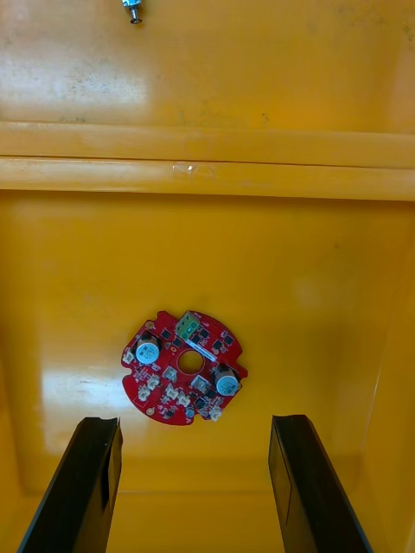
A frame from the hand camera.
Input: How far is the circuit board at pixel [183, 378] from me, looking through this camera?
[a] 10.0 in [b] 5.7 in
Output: a
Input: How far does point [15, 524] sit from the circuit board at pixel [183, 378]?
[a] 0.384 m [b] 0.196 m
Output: b
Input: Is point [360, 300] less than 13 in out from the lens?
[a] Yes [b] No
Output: a
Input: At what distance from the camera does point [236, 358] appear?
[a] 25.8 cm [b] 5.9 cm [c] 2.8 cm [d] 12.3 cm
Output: a
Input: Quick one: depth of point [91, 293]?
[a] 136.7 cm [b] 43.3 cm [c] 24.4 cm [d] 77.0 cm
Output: c
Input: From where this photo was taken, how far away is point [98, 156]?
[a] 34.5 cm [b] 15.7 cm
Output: b
